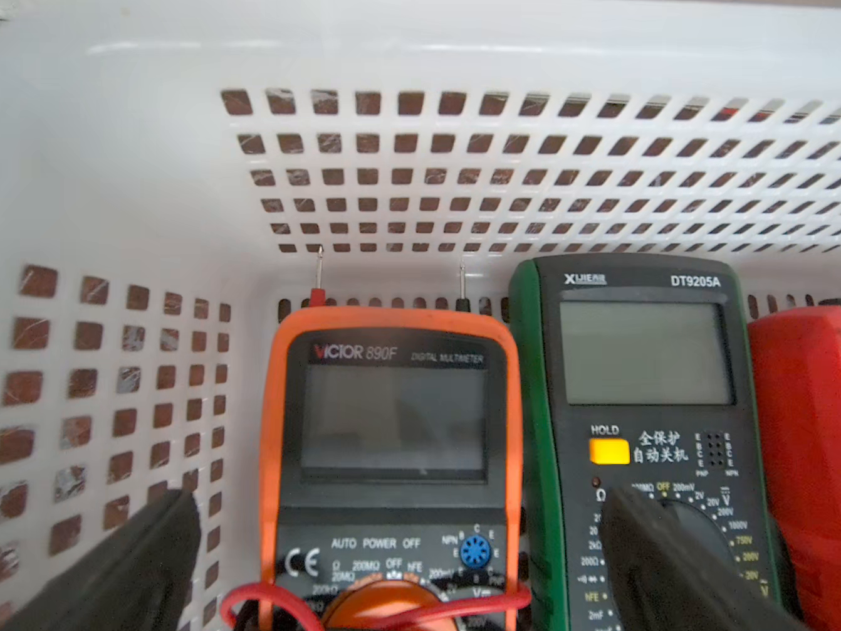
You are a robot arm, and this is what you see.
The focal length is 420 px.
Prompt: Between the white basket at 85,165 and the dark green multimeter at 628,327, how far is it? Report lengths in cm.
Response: Roughly 17.3cm in a straight line.

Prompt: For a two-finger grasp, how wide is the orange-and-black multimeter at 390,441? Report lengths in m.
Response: Looks like 0.077m.

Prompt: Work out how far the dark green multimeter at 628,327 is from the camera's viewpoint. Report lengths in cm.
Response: It's 15.7cm away.

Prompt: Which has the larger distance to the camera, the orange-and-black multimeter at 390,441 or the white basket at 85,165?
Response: The orange-and-black multimeter is farther.

